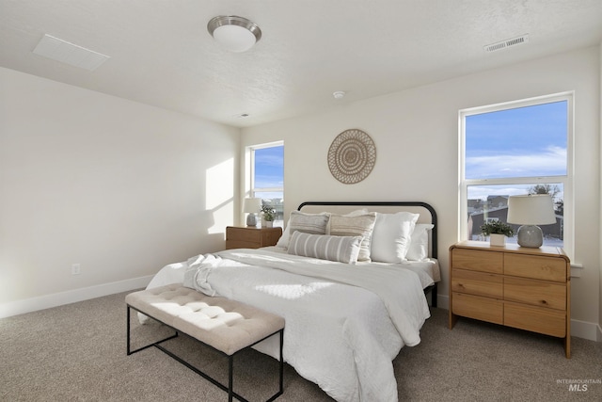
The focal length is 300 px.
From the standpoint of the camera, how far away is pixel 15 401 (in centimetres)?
176

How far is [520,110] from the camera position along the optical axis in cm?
296

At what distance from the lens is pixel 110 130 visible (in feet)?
12.3

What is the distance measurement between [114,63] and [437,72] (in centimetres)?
318

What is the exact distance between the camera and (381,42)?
8.10 ft

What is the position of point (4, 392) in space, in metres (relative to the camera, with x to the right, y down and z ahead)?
(-1.82, 1.17, 1.84)

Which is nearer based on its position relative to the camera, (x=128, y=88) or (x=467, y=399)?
(x=467, y=399)

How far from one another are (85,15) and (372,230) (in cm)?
295

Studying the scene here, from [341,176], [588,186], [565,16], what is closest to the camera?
[565,16]

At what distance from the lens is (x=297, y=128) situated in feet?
15.0

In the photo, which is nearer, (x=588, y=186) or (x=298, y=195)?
(x=588, y=186)

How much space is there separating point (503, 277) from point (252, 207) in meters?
3.31

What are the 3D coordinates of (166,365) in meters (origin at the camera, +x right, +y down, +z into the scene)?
(-0.97, 1.18, 2.15)

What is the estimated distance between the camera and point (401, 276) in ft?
7.67

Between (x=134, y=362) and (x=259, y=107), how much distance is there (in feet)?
10.6

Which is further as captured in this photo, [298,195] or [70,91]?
[298,195]

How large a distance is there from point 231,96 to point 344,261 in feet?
8.01

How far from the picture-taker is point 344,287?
197 cm

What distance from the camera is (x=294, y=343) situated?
1779mm

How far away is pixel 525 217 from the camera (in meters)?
2.43

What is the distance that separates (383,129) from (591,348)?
2.76 metres

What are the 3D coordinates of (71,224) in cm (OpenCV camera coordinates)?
(-264, 27, 345)

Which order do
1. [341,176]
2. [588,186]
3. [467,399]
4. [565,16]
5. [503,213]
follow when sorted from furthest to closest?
[341,176] > [503,213] > [588,186] > [565,16] > [467,399]
